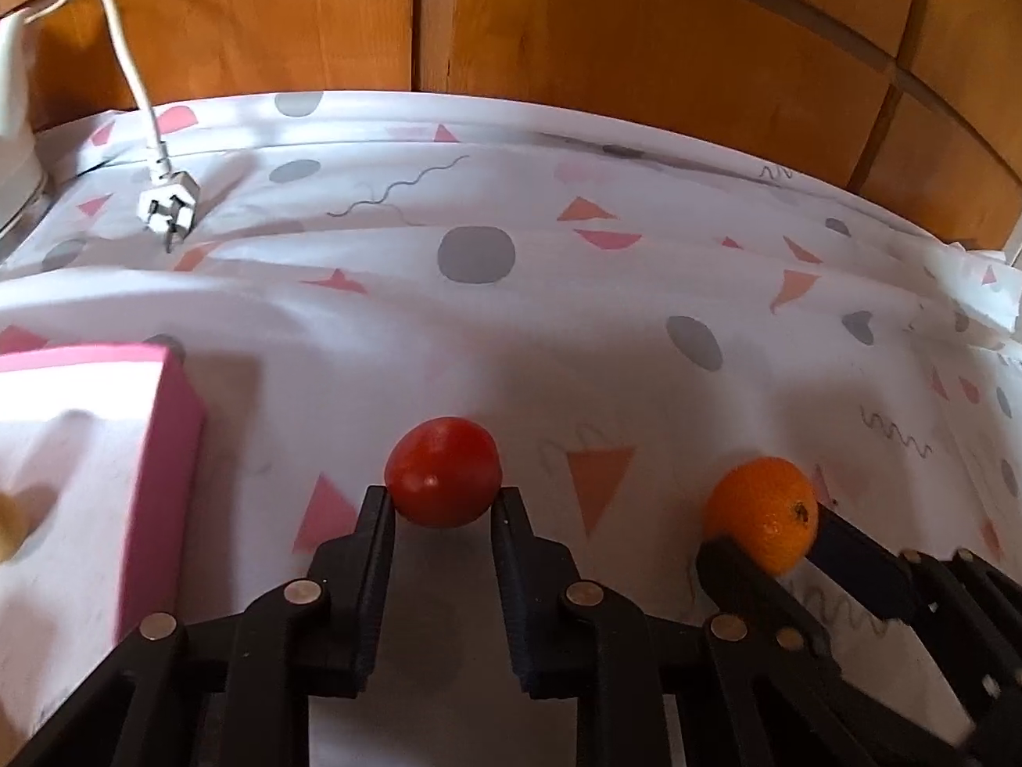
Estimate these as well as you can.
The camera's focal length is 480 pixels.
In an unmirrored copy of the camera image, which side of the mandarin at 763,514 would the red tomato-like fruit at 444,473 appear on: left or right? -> Left.
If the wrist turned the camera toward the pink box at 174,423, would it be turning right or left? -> Left.
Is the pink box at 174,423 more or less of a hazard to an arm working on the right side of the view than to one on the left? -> Less.
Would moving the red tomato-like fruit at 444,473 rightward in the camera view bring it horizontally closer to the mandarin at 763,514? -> Yes.
